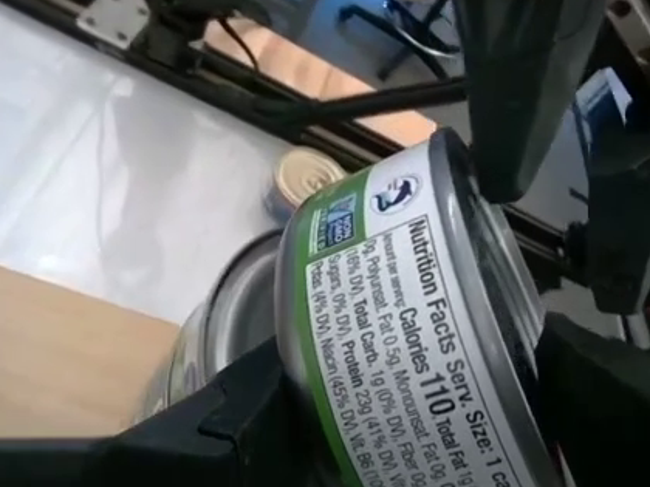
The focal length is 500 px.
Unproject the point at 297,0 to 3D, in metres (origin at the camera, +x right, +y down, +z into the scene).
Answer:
(-0.112, -1.049, 2.204)

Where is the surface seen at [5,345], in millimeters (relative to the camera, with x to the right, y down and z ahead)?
(-146, 47, 246)

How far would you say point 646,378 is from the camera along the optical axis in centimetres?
6.8

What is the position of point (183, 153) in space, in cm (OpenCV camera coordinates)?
(-14.6, -9.3, 54.4)

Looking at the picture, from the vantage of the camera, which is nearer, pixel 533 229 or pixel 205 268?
pixel 205 268

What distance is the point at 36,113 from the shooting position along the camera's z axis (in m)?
0.497

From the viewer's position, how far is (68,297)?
0.271 meters

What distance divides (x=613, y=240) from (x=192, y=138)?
1.587ft

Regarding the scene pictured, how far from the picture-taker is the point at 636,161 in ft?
0.528

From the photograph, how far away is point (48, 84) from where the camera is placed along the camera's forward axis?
20.46 inches

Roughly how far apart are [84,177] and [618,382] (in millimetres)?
495

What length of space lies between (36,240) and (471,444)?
1.446 feet

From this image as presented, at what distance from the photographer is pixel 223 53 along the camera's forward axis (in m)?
0.627

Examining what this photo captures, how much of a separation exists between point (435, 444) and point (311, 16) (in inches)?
97.81

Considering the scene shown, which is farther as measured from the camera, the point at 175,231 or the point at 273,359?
the point at 175,231

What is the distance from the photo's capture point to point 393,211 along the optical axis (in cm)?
8.7

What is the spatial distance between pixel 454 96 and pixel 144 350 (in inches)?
15.73

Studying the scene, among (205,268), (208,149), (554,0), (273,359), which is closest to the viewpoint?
(273,359)

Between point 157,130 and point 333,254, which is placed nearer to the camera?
point 333,254

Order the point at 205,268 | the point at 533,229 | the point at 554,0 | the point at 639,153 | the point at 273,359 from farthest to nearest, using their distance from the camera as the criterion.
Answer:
the point at 533,229, the point at 205,268, the point at 639,153, the point at 554,0, the point at 273,359

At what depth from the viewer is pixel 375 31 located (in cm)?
251.0

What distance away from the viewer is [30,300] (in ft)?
0.857

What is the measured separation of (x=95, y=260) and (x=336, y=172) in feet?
0.855
